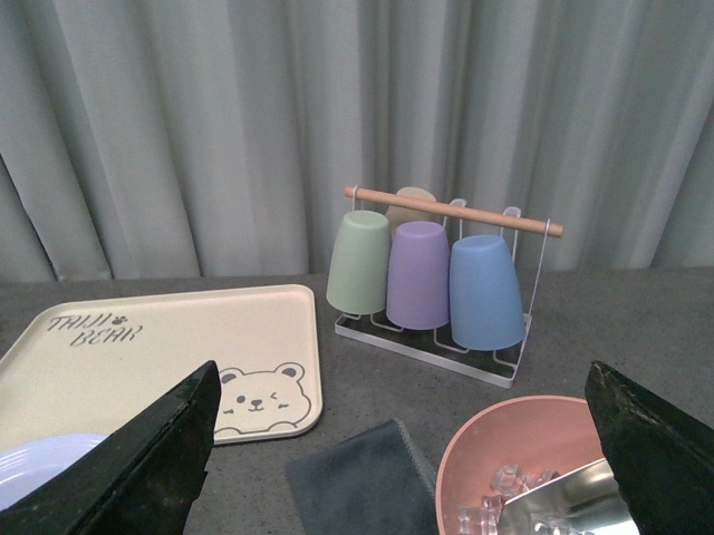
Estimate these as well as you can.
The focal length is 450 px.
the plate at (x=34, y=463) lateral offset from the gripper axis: left 29.4 centimetres
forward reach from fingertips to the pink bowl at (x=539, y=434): 17.6 centimetres
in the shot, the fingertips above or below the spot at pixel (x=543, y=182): below
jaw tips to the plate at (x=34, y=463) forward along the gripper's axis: 17.5 centimetres
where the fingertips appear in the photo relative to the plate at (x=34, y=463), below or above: above
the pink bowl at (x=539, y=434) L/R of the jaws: right
